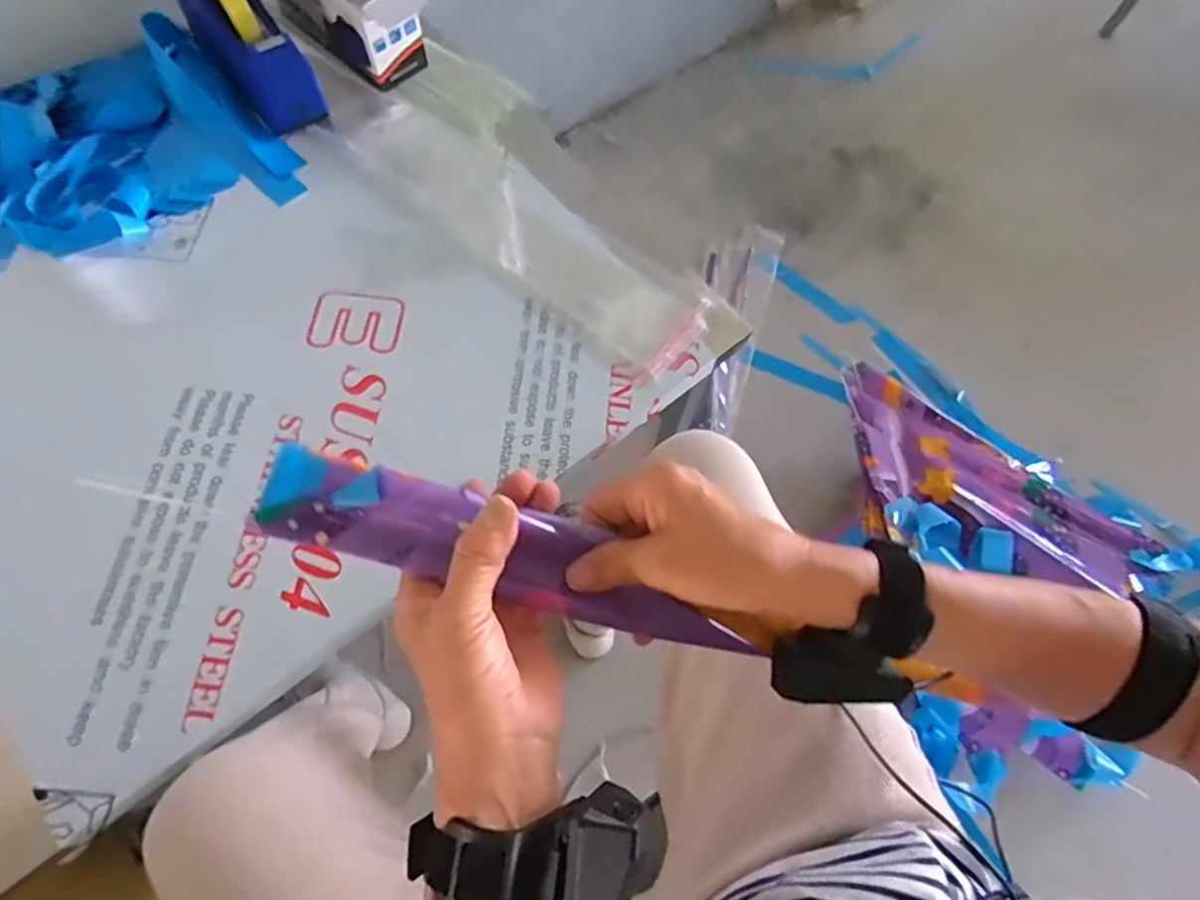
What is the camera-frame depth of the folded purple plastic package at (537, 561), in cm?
33.3
